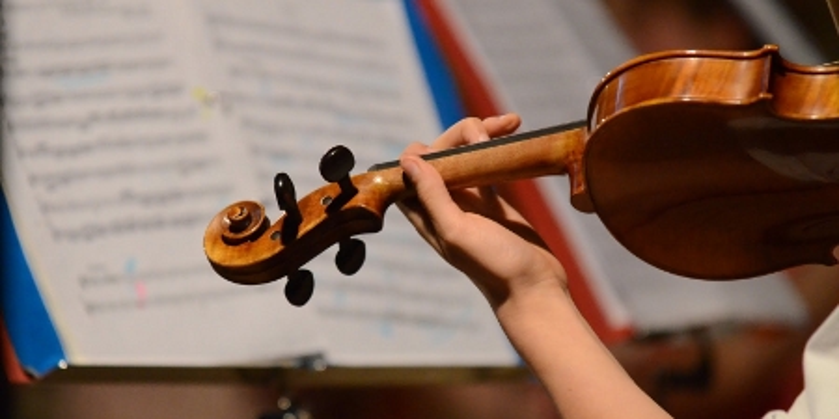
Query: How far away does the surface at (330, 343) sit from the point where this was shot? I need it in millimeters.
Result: ~1057 millimeters
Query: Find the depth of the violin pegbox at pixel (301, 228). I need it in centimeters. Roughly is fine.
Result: ~82 centimeters
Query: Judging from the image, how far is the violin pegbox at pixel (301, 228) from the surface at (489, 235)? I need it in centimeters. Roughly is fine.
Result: ~10 centimeters
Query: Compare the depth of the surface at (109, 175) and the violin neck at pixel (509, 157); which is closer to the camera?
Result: The violin neck at pixel (509, 157)
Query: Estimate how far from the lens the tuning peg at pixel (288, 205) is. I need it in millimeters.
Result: ~801 millimeters
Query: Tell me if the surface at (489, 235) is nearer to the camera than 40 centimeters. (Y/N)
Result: N
